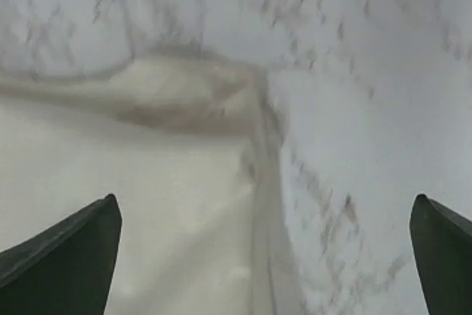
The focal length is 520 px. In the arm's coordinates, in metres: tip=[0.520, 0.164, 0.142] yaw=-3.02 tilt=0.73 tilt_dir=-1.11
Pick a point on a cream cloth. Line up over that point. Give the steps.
Cream cloth: pixel (173, 134)
Going straight down, the gripper lands at: (335, 136)
Gap right in the image ≈ -0.092 m
Gap up in the image ≈ -0.004 m
Image right, in the arm's axes = (cos(yaw), sin(yaw)) = (cos(-3.02), sin(-3.02)) = (-0.993, -0.121)
Image up, in the arm's axes = (-sin(yaw), cos(yaw)) = (0.121, -0.993)
Move = gap right × image right + gap up × image up = -0.092 × (-0.993, -0.121) + (-0.004) × (0.121, -0.993) = (0.091, 0.015) m
New position = tip + move = (0.520, 0.164) + (0.091, 0.015) = (0.611, 0.179) m
Length of the move = √(0.091² + 0.015²) = 0.092 m
Lined up before moving (within 0.02 m)? 0.092 ≥ 0.02, so no
